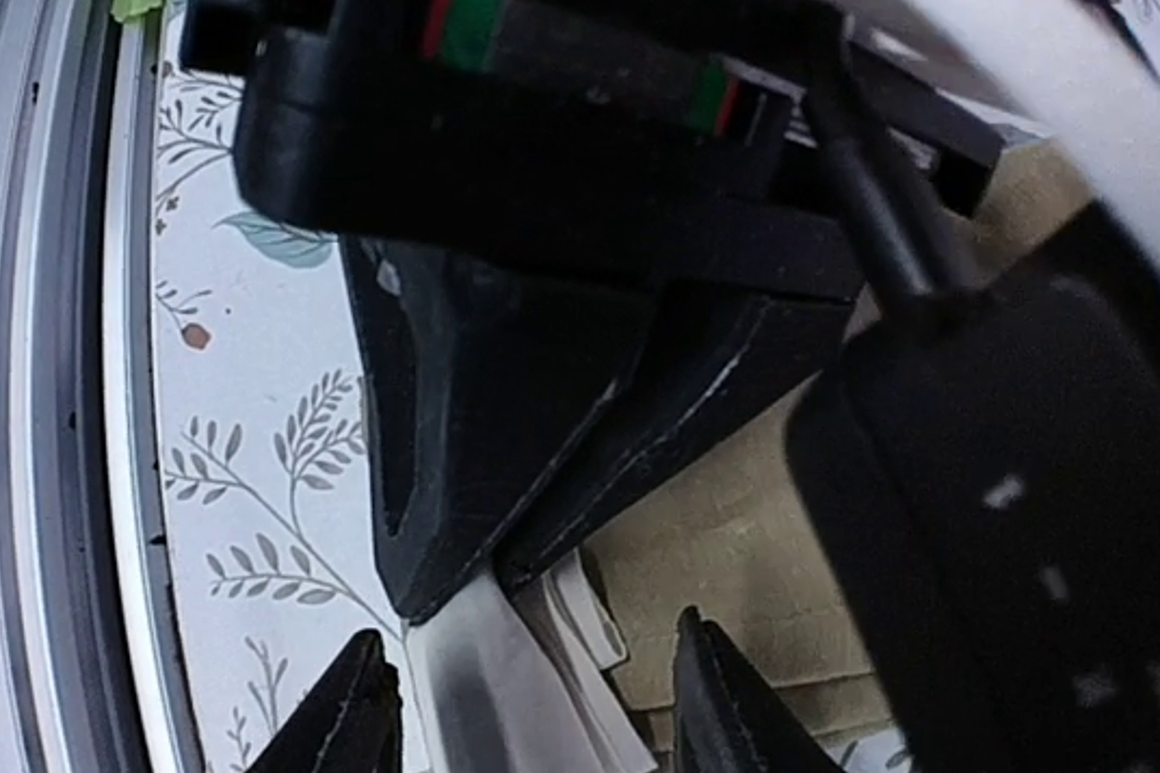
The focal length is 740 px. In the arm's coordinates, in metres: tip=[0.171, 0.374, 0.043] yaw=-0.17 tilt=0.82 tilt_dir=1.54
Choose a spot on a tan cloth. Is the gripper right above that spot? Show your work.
Tan cloth: pixel (721, 540)
Going straight down, the gripper lands at: (563, 632)
Error right in the picture ≈ 0.029 m
Error up in the picture ≈ 0.016 m
Picture right, in the arm's axes = (cos(yaw), sin(yaw)) = (cos(-0.17), sin(-0.17)) = (0.986, -0.169)
Picture up, in the arm's axes = (-sin(yaw), cos(yaw)) = (0.169, 0.986)
Move = error right · picture right + error up · picture up = 0.029 · (0.986, -0.169) + 0.016 · (0.169, 0.986) = (0.031, 0.011) m
New position = tip + move = (0.171, 0.374) + (0.031, 0.011) = (0.202, 0.385) m
Distance to move = √(0.031² + 0.011²) = 0.033 m
Lined up (within 0.02 m)? 0.033 ≥ 0.02, so no
